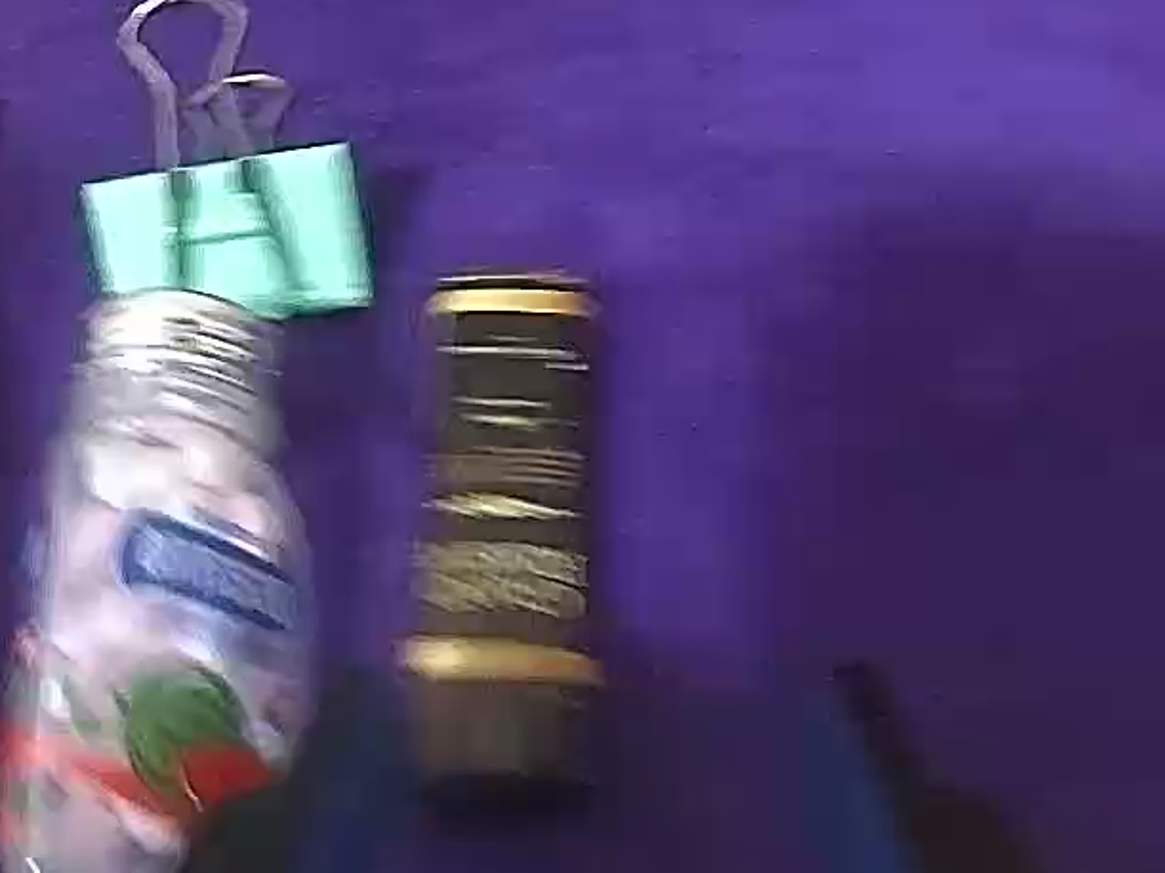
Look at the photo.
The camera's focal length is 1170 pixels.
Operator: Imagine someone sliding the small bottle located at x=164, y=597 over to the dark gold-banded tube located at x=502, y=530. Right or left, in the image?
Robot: Right
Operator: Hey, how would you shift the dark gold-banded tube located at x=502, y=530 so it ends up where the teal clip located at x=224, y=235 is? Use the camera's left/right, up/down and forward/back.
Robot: 4.5cm left, 4.3cm up, 1.7cm forward
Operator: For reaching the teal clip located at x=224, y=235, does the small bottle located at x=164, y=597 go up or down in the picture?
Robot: Up
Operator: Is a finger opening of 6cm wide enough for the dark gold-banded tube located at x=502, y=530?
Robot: Yes
